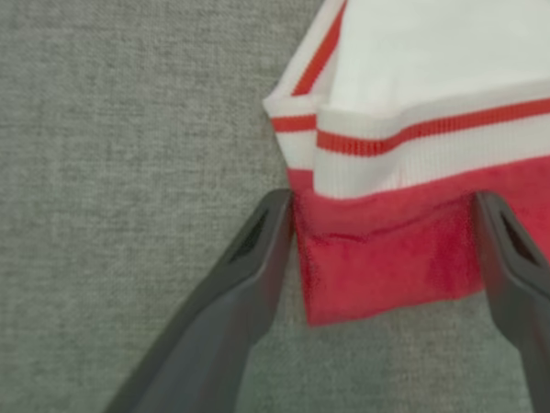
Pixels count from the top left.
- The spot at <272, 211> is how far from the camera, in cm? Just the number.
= 10
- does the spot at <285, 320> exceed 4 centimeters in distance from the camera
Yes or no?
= Yes
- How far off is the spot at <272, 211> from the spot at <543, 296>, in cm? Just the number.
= 6
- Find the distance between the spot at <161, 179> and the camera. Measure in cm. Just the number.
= 11
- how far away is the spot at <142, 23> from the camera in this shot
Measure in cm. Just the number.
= 11
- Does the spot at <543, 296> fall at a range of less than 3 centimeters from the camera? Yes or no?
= No
